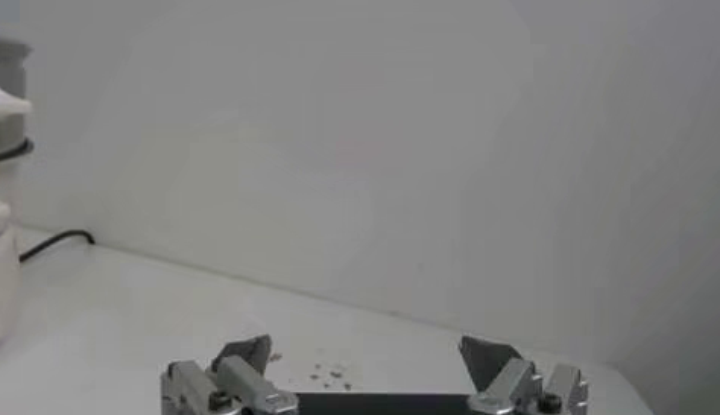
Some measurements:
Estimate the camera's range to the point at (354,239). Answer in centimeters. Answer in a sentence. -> It's about 53.8 centimetres away.
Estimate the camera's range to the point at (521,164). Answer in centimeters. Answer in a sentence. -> It's about 49.3 centimetres away.
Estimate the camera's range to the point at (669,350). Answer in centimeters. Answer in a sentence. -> It's about 49.8 centimetres away.
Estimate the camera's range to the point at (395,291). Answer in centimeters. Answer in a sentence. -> It's about 54.0 centimetres away.
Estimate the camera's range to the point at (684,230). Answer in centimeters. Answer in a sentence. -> It's about 47.6 centimetres away.
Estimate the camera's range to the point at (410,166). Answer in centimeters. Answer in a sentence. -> It's about 51.4 centimetres away.
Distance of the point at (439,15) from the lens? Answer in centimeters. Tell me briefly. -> About 48.5 centimetres.
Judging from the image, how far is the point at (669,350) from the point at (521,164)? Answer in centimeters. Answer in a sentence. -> They're about 23.6 centimetres apart.
